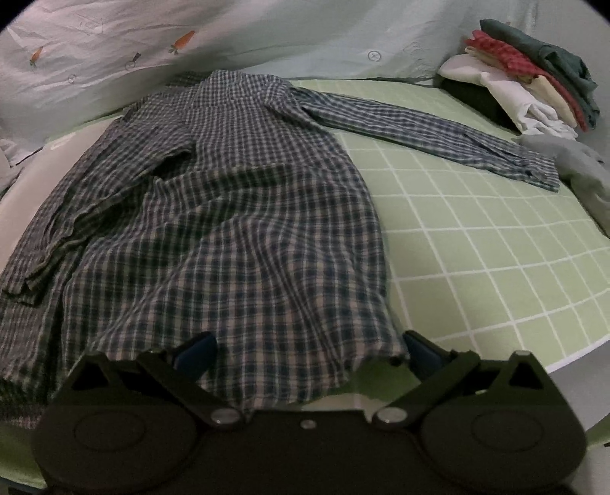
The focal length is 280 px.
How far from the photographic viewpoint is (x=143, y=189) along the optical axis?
23.7cm

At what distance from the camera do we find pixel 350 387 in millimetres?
133

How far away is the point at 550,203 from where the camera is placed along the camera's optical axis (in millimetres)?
239

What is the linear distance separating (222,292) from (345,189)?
0.120m

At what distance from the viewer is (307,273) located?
157 millimetres

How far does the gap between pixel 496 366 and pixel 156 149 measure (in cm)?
33.4

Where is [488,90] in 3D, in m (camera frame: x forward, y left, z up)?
(0.391, -0.334, 0.335)

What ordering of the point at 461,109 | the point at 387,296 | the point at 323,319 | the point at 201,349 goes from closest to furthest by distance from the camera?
1. the point at 201,349
2. the point at 323,319
3. the point at 387,296
4. the point at 461,109

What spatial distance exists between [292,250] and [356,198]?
0.240ft

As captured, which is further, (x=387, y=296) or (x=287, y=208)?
(x=287, y=208)

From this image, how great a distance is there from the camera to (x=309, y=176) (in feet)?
0.739

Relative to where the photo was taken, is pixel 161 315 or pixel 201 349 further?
pixel 161 315

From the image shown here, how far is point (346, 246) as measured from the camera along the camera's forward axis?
0.188 meters

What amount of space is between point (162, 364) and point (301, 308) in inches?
3.41

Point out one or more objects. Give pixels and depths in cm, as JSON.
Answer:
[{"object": "checked shirt", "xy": [228, 213], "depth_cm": 21.4}, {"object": "light quilt", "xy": [266, 34], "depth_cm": 45.3}]

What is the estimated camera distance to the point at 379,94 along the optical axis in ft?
1.548

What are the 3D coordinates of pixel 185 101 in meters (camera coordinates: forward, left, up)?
(0.416, 0.231, 0.298)

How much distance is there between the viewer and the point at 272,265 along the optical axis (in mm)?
172
